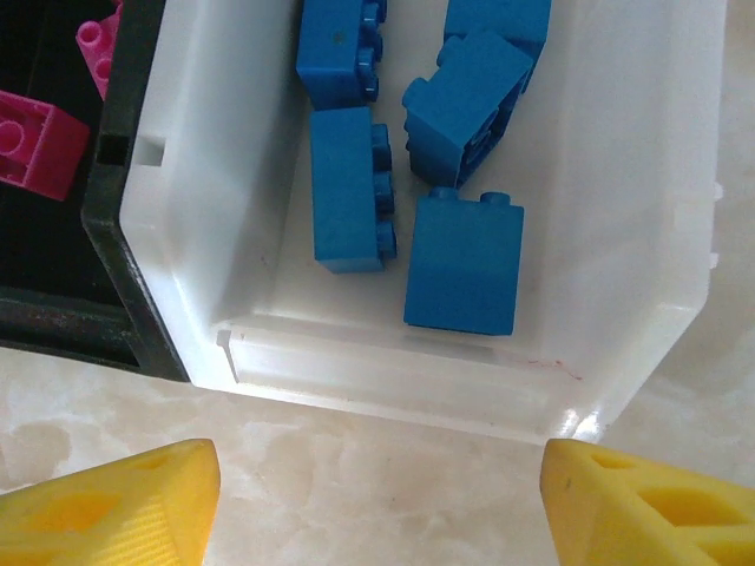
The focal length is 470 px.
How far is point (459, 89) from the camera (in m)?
0.126
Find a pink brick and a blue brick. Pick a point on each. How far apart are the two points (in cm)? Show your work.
Pink brick: pixel (43, 142), depth: about 16.4 cm
Blue brick: pixel (467, 241), depth: about 13.6 cm
Offset in the image plane: about 15.1 cm
Depth offset = 16.4 - 13.6 = 2.8 cm
Straight-line distance = sqrt(offset in the image plane^2 + depth offset^2) = sqrt(15.1^2 + 2.8^2) = 15.4 cm
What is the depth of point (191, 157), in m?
0.106
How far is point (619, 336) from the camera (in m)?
0.100
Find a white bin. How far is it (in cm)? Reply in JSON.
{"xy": [606, 150], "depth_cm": 12.7}
